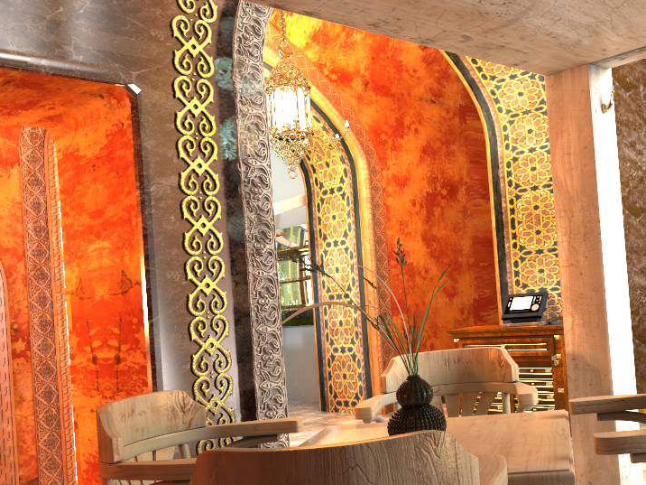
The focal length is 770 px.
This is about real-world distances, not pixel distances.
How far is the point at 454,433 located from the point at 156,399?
3.79 ft

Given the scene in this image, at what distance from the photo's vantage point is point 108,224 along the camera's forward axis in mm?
4738

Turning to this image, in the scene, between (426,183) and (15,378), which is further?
(426,183)

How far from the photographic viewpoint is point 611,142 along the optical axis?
3.56 m

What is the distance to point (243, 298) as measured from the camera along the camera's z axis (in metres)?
4.73

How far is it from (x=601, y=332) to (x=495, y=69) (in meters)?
4.67

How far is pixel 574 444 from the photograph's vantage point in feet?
11.6

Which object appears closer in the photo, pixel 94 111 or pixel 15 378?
pixel 94 111

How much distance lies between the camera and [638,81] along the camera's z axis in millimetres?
8009

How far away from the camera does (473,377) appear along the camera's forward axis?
142 inches

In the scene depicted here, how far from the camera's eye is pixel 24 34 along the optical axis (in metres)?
4.15

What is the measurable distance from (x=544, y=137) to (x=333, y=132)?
10.0 ft

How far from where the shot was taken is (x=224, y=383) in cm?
458

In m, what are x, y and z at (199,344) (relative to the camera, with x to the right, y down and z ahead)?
(-0.67, 0.58, 4.52)

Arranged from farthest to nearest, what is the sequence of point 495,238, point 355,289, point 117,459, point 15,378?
1. point 355,289
2. point 495,238
3. point 15,378
4. point 117,459

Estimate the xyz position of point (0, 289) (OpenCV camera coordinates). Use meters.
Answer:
(-2.65, 0.41, 7.04)

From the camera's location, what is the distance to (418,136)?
10381 millimetres

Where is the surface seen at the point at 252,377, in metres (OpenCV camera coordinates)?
(-0.40, 0.81, 4.71)

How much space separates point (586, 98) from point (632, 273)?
4.64 m

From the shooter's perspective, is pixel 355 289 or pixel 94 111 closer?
pixel 94 111

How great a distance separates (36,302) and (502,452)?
577 centimetres

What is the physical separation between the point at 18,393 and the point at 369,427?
4.91 meters

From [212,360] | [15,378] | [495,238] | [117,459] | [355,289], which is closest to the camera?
[117,459]
